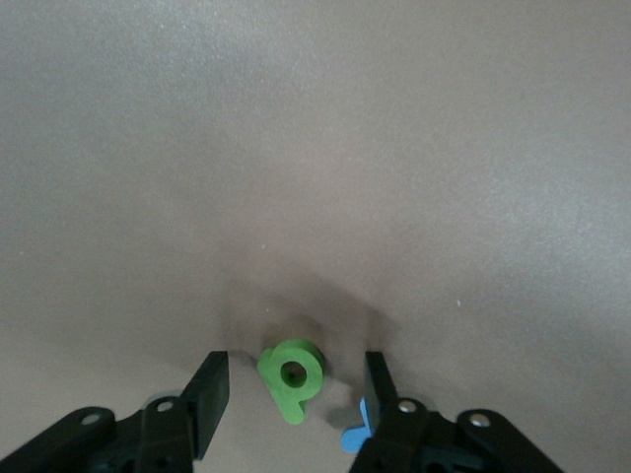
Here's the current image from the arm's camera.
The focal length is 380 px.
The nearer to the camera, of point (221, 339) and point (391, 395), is point (391, 395).
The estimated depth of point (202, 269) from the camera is 15.4 centimeters.
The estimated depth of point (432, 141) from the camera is 13.8 centimeters.
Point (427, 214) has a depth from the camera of 14.3 centimeters.
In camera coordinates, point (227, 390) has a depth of 15.9 centimeters.
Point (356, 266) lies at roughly 14.9 centimeters from the camera.
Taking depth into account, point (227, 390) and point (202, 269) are 5.2 centimeters apart.
